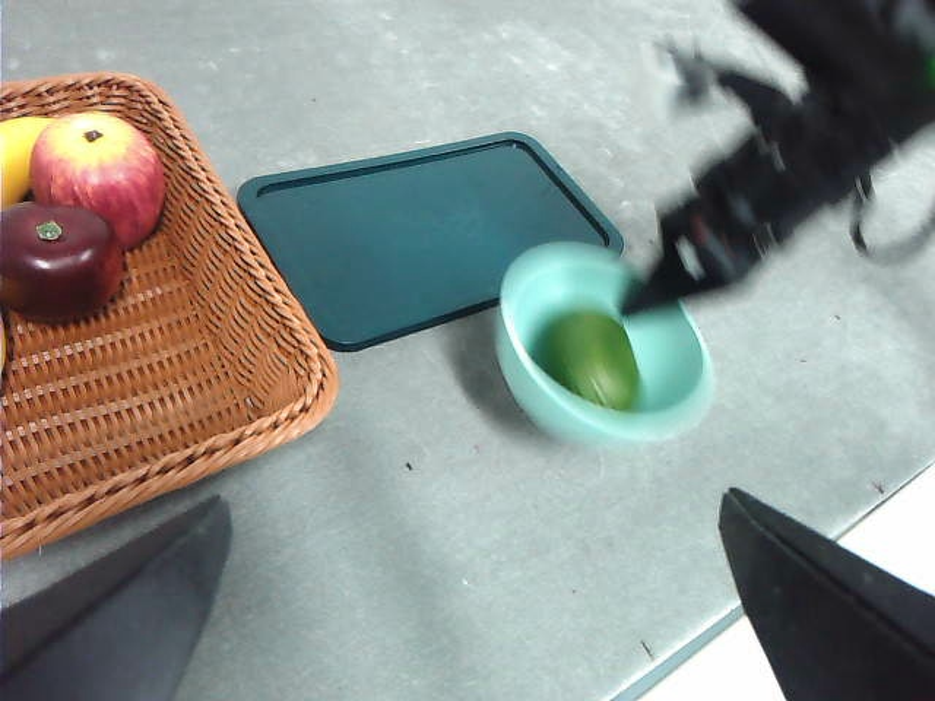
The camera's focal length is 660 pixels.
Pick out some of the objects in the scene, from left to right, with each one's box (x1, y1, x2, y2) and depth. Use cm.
brown wicker basket: [0, 73, 337, 558]; 37.6 cm
red apple: [0, 202, 123, 321]; 33.0 cm
yellow banana: [0, 117, 53, 207]; 38.2 cm
red apple: [31, 111, 165, 250]; 36.2 cm
dark green tray: [238, 133, 622, 350]; 47.2 cm
green avocado: [532, 311, 638, 410]; 38.8 cm

